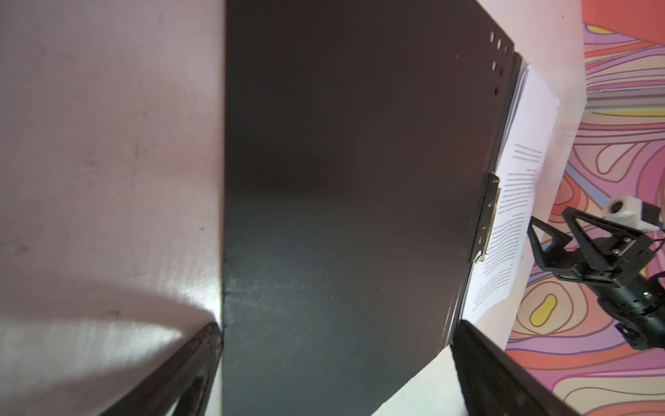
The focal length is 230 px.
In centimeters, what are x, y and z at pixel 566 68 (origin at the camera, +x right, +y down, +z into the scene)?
(37.1, -20.2, 37.2)

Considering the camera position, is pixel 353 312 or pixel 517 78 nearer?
pixel 353 312

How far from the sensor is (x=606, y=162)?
0.57 m

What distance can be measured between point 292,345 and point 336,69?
0.423 ft

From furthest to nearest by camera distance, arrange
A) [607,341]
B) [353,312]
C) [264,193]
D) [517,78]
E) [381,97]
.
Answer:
[607,341]
[517,78]
[353,312]
[381,97]
[264,193]

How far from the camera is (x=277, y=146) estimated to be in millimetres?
94

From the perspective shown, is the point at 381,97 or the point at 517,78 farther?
the point at 517,78

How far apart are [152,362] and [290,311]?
55 millimetres

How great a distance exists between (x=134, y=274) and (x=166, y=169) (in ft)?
0.11

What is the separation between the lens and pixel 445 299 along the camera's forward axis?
0.25 meters

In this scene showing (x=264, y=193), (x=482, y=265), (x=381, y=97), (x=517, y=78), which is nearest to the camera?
(x=264, y=193)

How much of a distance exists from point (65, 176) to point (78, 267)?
0.080 feet

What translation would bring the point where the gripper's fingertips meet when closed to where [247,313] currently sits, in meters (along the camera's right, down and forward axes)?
(-0.038, -0.005, 0.009)

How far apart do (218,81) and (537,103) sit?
39.3cm

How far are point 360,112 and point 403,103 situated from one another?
3.4 cm

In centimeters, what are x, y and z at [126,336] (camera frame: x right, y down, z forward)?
(-6.9, 4.1, 7.7)

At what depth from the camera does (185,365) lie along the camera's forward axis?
0.07 metres

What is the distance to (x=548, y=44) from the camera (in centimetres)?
28.5

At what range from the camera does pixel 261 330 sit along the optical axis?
0.361 feet

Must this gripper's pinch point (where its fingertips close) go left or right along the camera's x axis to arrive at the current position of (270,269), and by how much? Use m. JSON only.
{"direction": "left", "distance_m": 0.028}

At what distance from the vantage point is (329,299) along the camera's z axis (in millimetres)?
132

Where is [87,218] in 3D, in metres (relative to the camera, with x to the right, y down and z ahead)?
(-0.070, 0.004, 0.065)

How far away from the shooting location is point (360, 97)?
0.370 feet

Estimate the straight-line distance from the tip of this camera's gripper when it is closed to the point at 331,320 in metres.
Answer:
0.04

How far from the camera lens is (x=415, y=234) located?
17.4cm

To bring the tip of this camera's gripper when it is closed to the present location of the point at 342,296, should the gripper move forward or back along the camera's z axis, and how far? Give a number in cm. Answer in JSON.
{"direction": "forward", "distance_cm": 4.4}
